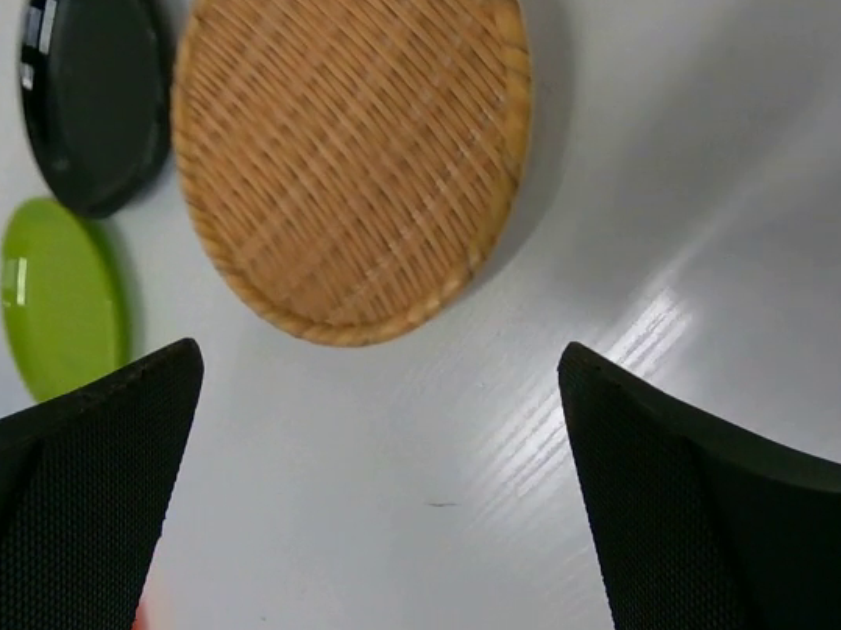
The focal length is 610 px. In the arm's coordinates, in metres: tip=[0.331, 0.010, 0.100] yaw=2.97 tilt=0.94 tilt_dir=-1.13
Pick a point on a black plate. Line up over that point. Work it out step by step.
Black plate: at (95, 63)
Spot straight below the gripper: (535, 304)
Error right in the image: about -0.267 m
Error up in the image: about 0.109 m
Image right, in the arm's axes = (cos(yaw), sin(yaw)) = (cos(2.97), sin(2.97)) = (-0.985, 0.171)
Image up, in the arm's axes = (-sin(yaw), cos(yaw)) = (-0.171, -0.985)
Move = error right * image right + error up * image up = -0.267 * (-0.985, 0.171) + 0.109 * (-0.171, -0.985) = (0.244, -0.153) m
Target = tip + move = (0.331, 0.010) + (0.244, -0.153) = (0.575, -0.143) m
Distance to move = sqrt(0.244^2 + (-0.153)^2) = 0.288 m
Lined up before moving (within 0.02 m)? 0.288 >= 0.02, so no
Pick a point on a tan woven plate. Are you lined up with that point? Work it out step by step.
Tan woven plate: at (351, 86)
Spot straight below the gripper: (535, 304)
Error right in the image: about -0.076 m
Error up in the image: about 0.079 m
Image right, in the arm's axes = (cos(yaw), sin(yaw)) = (cos(2.97), sin(2.97)) = (-0.985, 0.171)
Image up, in the arm's axes = (-sin(yaw), cos(yaw)) = (-0.171, -0.985)
Move = error right * image right + error up * image up = -0.076 * (-0.985, 0.171) + 0.079 * (-0.171, -0.985) = (0.061, -0.091) m
Target = tip + move = (0.331, 0.010) + (0.061, -0.091) = (0.392, -0.081) m
Distance to move = sqrt(0.061^2 + (-0.091)^2) = 0.110 m
Lined up (within 0.02 m)? 0.110 >= 0.02, so no
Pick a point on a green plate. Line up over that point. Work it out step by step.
Green plate: at (61, 286)
Spot straight below the gripper: (535, 304)
Error right in the image: about -0.328 m
Error up in the image: about -0.025 m (measured in the arm's xy plane; from this camera angle, the point appears above the landing spot)
Image right, in the arm's axes = (cos(yaw), sin(yaw)) = (cos(2.97), sin(2.97)) = (-0.985, 0.171)
Image up, in the arm's axes = (-sin(yaw), cos(yaw)) = (-0.171, -0.985)
Move = error right * image right + error up * image up = -0.328 * (-0.985, 0.171) + (-0.025) * (-0.171, -0.985) = (0.327, -0.031) m
Target = tip + move = (0.331, 0.010) + (0.327, -0.031) = (0.658, -0.021) m
Distance to move = sqrt(0.327^2 + (-0.031)^2) = 0.328 m
Lined up before moving (within 0.02 m)? 0.328 >= 0.02, so no
